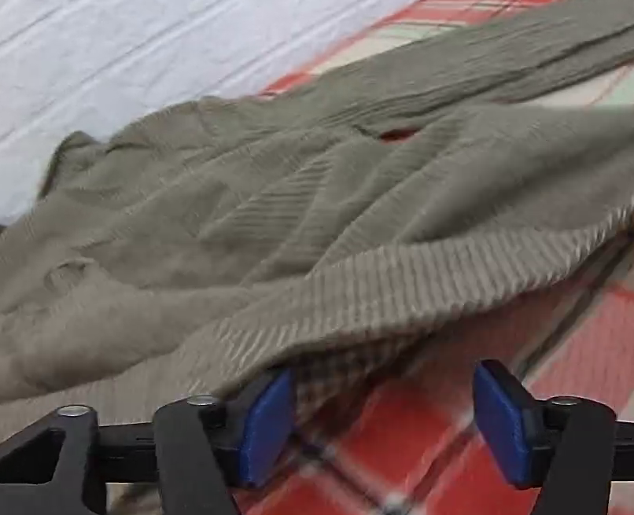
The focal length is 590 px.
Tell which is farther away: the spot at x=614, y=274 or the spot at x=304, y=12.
the spot at x=304, y=12

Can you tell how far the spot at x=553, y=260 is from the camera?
17.5 cm

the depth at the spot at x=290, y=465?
19.0 cm

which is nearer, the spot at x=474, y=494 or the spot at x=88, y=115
the spot at x=474, y=494

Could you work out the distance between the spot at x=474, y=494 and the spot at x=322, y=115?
30.5 cm

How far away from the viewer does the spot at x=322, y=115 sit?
40.5 cm

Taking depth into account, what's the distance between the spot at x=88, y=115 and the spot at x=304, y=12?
25.9 cm

